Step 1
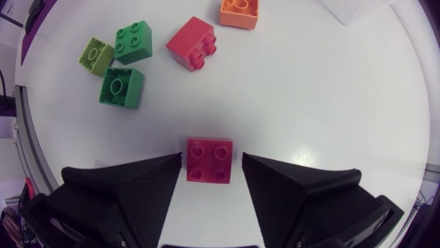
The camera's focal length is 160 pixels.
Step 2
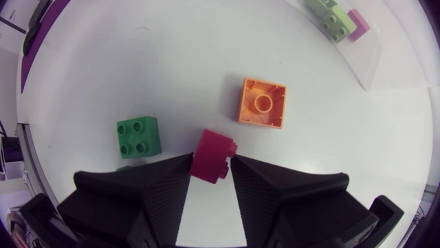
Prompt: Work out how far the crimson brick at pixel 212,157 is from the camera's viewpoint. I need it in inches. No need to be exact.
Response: It's 4 inches away.

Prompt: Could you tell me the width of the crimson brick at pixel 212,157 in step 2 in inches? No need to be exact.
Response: 1 inch wide.

